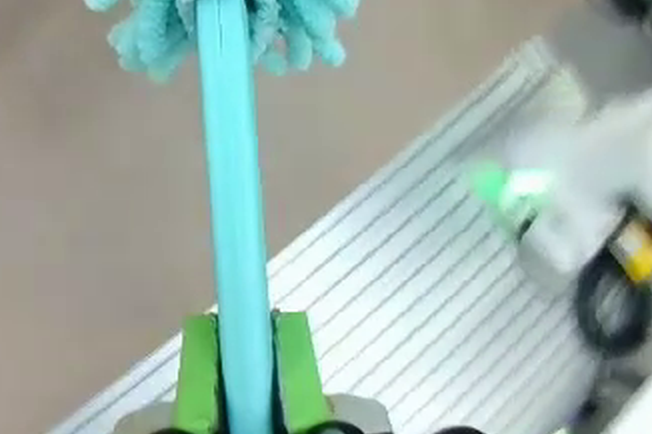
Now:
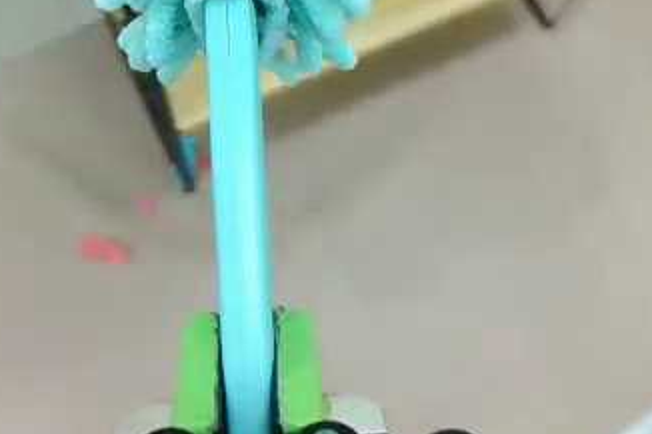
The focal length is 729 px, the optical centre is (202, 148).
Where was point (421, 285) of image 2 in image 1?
[83, 112]
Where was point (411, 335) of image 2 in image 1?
[80, 158]
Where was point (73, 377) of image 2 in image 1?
out of view
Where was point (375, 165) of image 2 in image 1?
[28, 9]
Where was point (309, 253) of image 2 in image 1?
out of view
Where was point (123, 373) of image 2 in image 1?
out of view
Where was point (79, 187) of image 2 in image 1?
out of view
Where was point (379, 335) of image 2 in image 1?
[51, 162]
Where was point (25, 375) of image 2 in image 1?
out of view
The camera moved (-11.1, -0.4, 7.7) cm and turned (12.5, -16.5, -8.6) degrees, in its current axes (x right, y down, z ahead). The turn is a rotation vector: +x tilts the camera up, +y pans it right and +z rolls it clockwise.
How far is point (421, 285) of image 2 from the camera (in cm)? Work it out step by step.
Same point in image 1: (83, 112)
Lens distortion: too large to triangulate
Estimated depth ≈ 62.1 cm
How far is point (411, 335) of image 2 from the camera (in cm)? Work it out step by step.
Same point in image 1: (80, 158)
Lens distortion: too large to triangulate
Estimated depth ≈ 60.8 cm
